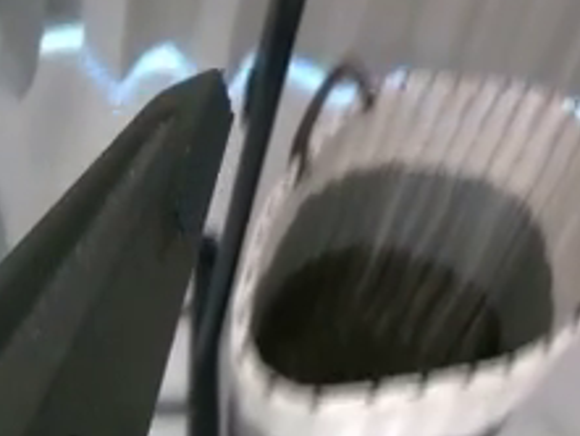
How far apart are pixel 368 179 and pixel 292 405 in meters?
0.429

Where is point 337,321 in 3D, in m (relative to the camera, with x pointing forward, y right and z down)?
(1.229, 0.069, 0.144)

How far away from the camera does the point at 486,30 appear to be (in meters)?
1.487

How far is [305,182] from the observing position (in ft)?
3.009

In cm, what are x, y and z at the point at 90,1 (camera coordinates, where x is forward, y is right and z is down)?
(145.5, -32.1, -35.7)

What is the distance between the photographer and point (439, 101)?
38.86 inches

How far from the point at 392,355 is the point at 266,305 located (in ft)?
0.764

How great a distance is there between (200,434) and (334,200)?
33.0 centimetres

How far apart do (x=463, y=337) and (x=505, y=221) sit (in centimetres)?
18.2

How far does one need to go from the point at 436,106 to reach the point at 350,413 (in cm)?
42.9

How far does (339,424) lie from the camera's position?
70.8cm

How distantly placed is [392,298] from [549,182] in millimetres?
305

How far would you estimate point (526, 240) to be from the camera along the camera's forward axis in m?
1.080

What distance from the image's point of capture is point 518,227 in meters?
1.098

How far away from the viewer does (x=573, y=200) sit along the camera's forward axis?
984 mm

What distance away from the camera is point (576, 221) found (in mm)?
961

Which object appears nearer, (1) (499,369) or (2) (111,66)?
(1) (499,369)

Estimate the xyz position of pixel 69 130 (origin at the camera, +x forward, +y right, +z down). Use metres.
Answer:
(1.430, -0.338, -0.143)

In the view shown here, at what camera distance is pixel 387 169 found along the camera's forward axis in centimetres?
106.4
